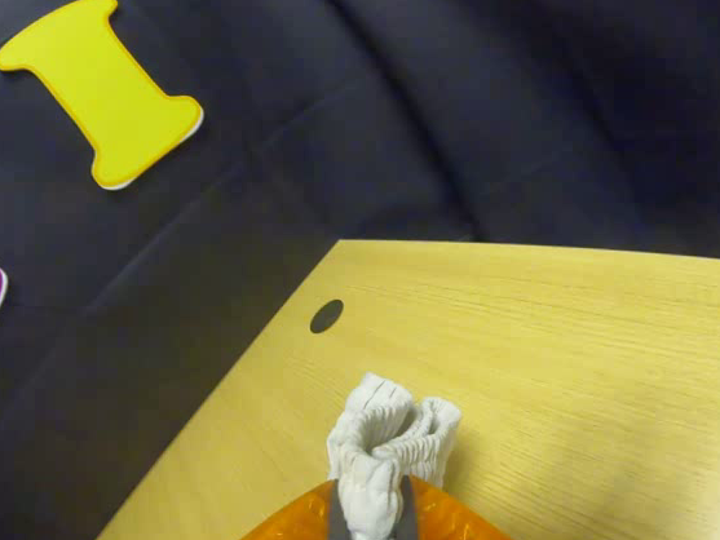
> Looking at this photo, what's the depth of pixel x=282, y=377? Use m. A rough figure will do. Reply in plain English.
Pixel x=282, y=377 sits 0.43 m from the camera.
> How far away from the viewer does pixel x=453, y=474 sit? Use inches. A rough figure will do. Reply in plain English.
Measured from the camera, pixel x=453, y=474 is 8 in away.
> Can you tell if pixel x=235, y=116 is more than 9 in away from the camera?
yes
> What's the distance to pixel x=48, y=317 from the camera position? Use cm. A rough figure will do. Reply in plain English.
The depth of pixel x=48, y=317 is 36 cm.
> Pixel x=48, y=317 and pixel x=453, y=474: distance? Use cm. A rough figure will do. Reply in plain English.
Going straight from pixel x=48, y=317 to pixel x=453, y=474 covers 43 cm.
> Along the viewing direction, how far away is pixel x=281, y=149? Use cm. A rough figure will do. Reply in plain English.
The camera sees pixel x=281, y=149 at a depth of 55 cm.
